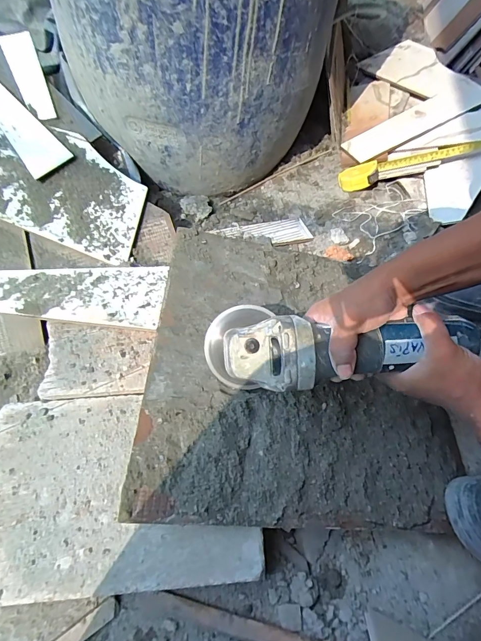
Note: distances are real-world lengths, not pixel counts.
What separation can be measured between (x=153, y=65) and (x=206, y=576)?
25.68 inches

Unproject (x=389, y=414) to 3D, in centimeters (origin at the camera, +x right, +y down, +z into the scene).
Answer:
(19.0, 11.7, 44.6)

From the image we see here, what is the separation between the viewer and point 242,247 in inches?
22.18

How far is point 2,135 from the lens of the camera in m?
0.61

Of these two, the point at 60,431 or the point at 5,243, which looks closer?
the point at 60,431

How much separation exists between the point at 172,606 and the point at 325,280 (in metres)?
0.45

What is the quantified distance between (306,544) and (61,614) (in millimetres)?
271

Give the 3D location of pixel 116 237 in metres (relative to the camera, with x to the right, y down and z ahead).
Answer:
(-0.205, -0.140, 0.605)

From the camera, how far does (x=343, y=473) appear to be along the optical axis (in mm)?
398

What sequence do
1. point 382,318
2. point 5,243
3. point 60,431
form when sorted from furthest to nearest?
1. point 5,243
2. point 60,431
3. point 382,318

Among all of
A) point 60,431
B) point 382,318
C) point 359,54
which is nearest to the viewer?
point 382,318

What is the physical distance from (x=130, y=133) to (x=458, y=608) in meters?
0.81

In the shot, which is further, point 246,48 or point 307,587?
point 246,48

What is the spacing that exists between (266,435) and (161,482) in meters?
0.12

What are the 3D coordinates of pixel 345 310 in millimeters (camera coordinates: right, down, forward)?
(98, -10, 327)

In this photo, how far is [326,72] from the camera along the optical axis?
683 millimetres

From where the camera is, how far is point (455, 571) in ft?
1.28

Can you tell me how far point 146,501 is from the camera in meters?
0.35

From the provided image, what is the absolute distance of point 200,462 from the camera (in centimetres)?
37.0

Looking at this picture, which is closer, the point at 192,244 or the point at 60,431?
the point at 60,431

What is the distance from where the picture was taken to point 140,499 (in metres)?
0.35

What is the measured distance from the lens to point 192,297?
48.8 cm

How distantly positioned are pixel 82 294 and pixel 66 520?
28.5cm
